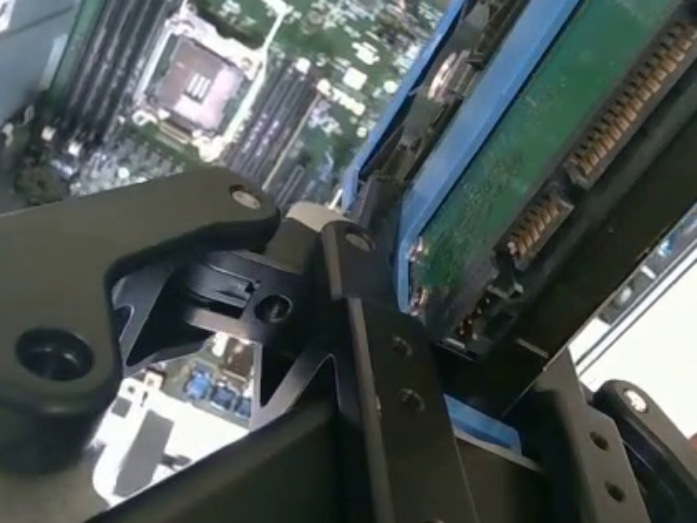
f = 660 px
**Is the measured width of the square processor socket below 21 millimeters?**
no

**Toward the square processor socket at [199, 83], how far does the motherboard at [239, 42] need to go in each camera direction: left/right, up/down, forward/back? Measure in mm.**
left: 34 millimeters, down: 26 millimeters and forward: 15 millimeters

